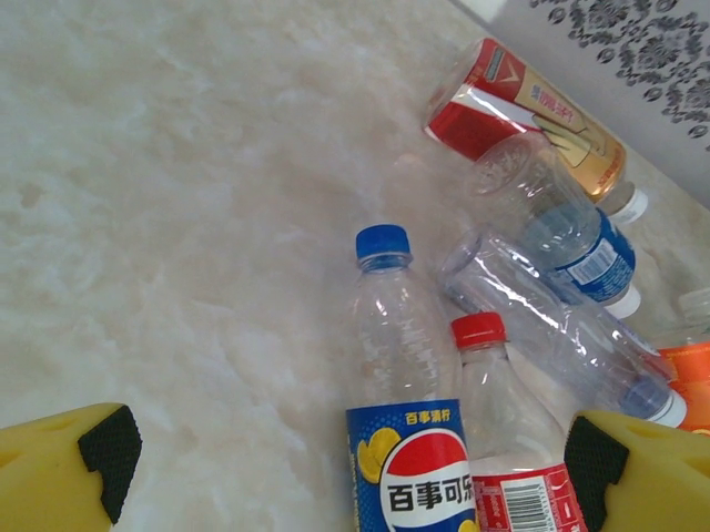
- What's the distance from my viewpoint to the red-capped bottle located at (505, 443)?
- ~0.216 meters
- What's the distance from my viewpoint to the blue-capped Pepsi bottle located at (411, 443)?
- ~0.190 meters
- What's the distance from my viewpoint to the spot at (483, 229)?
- ~0.270 meters
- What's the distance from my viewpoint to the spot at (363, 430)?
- ~0.199 meters
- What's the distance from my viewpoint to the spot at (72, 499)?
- ~0.074 meters
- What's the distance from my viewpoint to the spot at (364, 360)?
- ~0.223 meters
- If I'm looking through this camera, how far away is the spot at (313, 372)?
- ~0.242 meters
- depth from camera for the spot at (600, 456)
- ~0.082 meters
